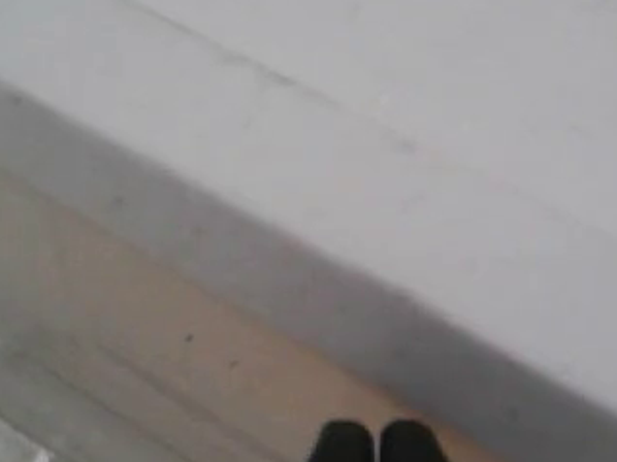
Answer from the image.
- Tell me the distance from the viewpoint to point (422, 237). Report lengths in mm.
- 94 mm, roughly.
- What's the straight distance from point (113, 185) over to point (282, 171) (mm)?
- Straight line: 21 mm.
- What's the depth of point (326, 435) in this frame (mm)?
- Depth: 110 mm.
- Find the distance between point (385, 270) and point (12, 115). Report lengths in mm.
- approx 48 mm
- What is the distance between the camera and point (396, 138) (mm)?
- About 102 mm.
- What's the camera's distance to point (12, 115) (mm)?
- Depth: 111 mm.
